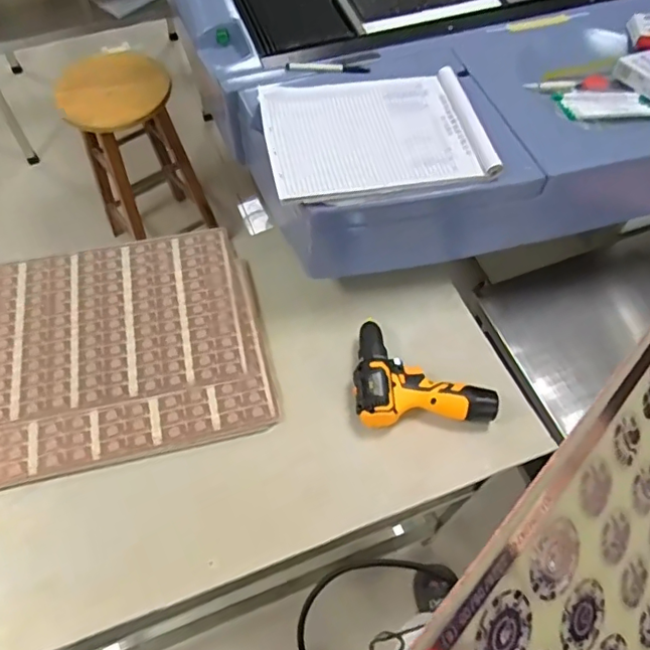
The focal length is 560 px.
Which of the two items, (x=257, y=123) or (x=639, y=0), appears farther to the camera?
(x=639, y=0)

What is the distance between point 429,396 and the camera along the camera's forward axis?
0.785 metres

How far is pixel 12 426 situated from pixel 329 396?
0.454 meters

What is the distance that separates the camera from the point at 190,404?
32.35 inches

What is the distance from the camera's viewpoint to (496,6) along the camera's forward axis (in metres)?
0.974

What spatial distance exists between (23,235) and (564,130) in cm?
175.1

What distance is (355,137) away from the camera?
812 millimetres

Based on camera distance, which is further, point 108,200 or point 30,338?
point 108,200

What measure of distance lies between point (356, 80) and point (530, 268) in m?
0.558

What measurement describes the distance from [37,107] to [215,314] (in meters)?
2.056

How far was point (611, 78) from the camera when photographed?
886mm

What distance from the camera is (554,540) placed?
117 mm

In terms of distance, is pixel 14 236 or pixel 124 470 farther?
pixel 14 236

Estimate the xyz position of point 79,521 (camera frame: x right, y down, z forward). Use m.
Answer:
(-0.326, 0.261, 0.746)

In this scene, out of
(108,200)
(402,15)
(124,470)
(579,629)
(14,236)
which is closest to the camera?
(579,629)

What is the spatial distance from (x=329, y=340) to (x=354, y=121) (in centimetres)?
32.9

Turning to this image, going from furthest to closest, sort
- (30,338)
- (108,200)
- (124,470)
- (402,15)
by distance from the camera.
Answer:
(108,200), (402,15), (30,338), (124,470)

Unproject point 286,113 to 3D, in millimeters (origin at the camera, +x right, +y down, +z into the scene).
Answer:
(-55, -303, 804)

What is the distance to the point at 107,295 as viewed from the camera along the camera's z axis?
917mm

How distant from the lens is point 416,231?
0.976 metres

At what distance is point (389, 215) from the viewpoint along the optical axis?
3.125 ft

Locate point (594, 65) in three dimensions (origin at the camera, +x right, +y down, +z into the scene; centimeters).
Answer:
(43.4, -41.8, 90.6)

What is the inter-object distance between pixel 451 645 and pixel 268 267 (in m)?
0.878
